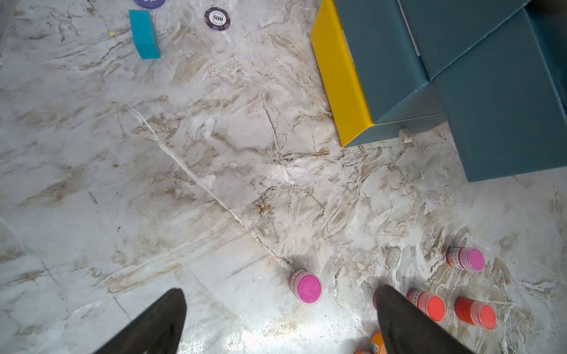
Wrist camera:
Question: How far must I push the gripper forward so the fingertips line up with the magenta can at column 306, row 286? Round it.
Answer: 0.10 metres

Question: Relative to the hand, does the magenta can at column 306, row 286 fall on the left or right?
Answer: right

